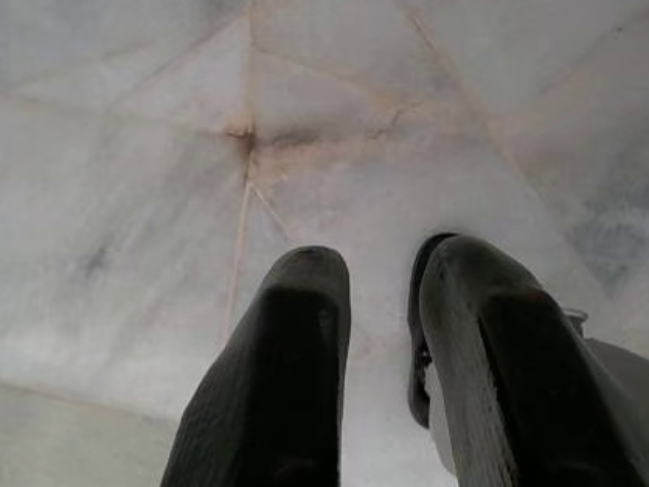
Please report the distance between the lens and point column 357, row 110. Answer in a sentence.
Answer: Relative to the camera, point column 357, row 110 sits at a depth of 0.671 m.
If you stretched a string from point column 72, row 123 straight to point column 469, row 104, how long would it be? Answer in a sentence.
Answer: The Euclidean distance from point column 72, row 123 to point column 469, row 104 measures 0.442 m.
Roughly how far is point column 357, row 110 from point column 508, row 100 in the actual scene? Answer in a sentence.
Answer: A string stretched from point column 357, row 110 to point column 508, row 100 would measure 0.157 m.
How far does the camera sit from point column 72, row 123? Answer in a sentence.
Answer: The z-distance from the camera to point column 72, row 123 is 0.718 m.
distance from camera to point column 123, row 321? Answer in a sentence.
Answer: The camera's distance to point column 123, row 321 comes out to 0.712 m.
